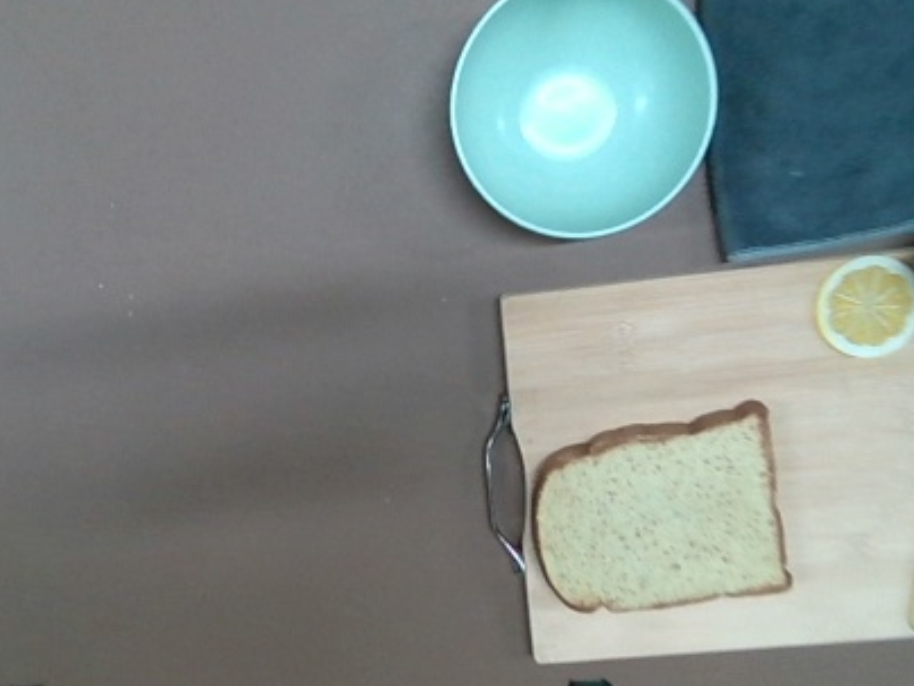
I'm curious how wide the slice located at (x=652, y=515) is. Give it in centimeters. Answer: 14.2 centimeters
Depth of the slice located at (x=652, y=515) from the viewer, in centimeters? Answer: 52.4 centimeters
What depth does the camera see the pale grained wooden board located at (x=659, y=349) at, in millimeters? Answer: 508 millimeters
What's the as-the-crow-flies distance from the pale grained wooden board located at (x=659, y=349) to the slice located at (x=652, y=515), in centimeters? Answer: 10.0 centimeters
